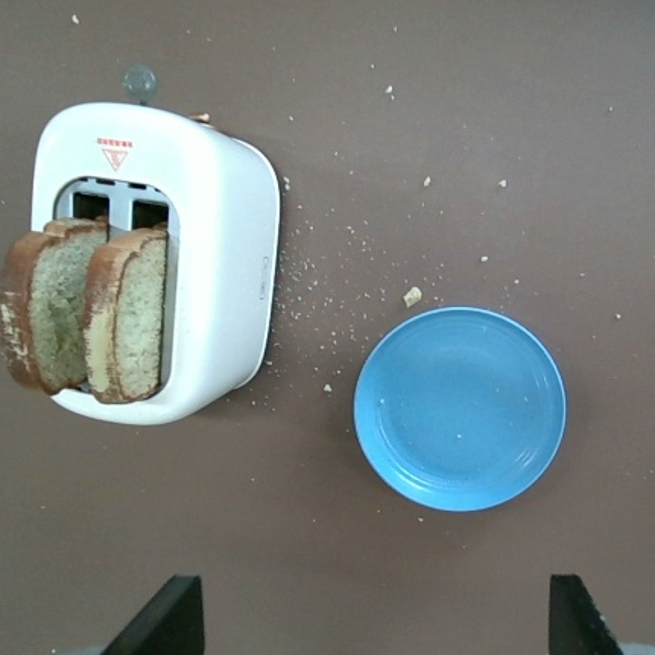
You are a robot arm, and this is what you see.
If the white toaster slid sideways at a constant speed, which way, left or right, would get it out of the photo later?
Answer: right
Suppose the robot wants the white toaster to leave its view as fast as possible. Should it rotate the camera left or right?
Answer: right
